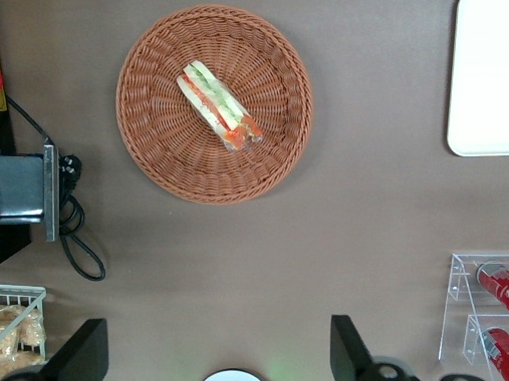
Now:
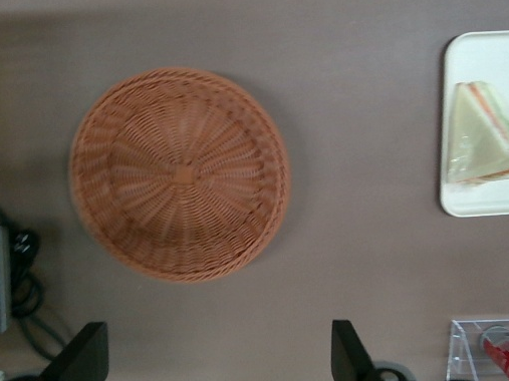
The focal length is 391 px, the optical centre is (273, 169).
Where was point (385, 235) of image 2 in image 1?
[395, 171]
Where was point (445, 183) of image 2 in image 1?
[451, 125]
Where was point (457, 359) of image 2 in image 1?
[455, 289]
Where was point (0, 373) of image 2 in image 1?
[42, 289]
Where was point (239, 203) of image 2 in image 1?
[265, 135]
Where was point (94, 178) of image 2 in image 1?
[136, 107]
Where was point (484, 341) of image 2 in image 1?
[480, 274]
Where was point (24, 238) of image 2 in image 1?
[70, 161]
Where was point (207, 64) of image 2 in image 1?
[241, 7]
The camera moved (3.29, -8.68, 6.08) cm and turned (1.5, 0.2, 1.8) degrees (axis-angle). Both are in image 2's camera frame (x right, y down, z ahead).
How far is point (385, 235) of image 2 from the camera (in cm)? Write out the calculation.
In image 1: (395, 171)
Lens distortion: small
Corrected for the turn = (395, 171) rotated by (-1.5, -0.2, -1.8) degrees = (394, 177)
Parallax in y = 177 - 235 = -58 px
Pixels from centre = 177 - 169 = 8 px
Depth = (focal length * move down - pixels from centre * move ahead) / parallax = (391 * (-8.68) - 8 * 6.08) / (-58) = (-3393.88 - 48.64) / (-58) = -3442.52 / (-58) = 59.4 cm
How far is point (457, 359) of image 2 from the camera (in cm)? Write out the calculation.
In image 1: (455, 289)
Lens distortion: small
Corrected for the turn = (455, 289) rotated by (-1.5, -0.2, -1.8) degrees = (459, 294)
Parallax in y = 294 - 359 = -65 px
Pixels from centre = 294 - 169 = 125 px
Depth = (focal length * move down - pixels from centre * move ahead) / parallax = (391 * (-8.68) - 125 * 6.08) / (-65) = (-3393.88 - 760) / (-65) = -4153.88 / (-65) = 63.9 cm
